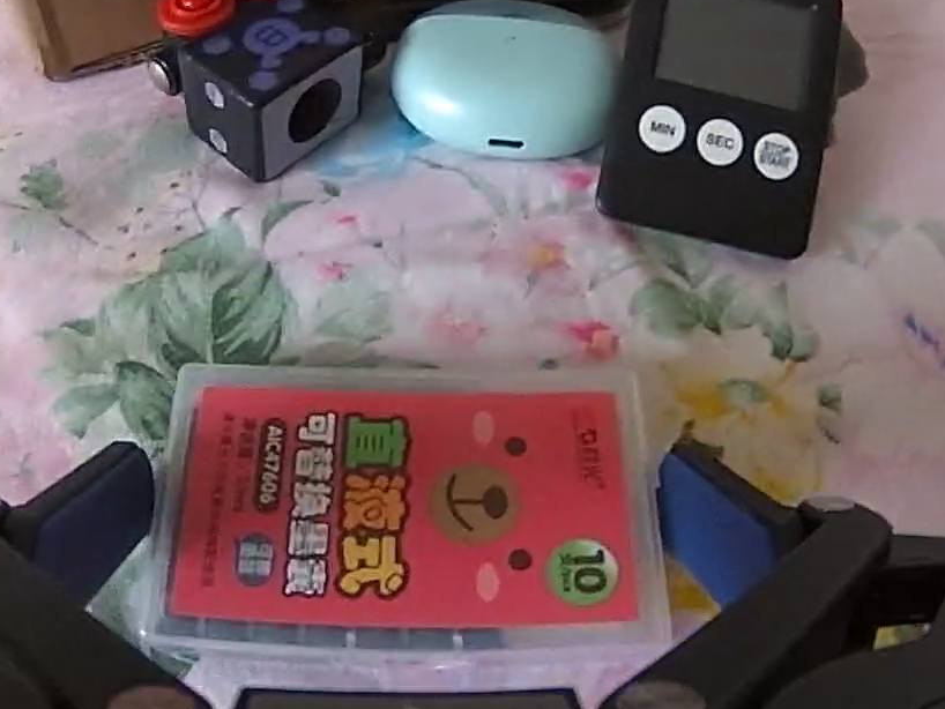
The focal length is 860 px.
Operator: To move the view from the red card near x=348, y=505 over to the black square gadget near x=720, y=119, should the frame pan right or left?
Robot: Right.
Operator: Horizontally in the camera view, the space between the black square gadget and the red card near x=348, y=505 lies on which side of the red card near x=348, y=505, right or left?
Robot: Right.
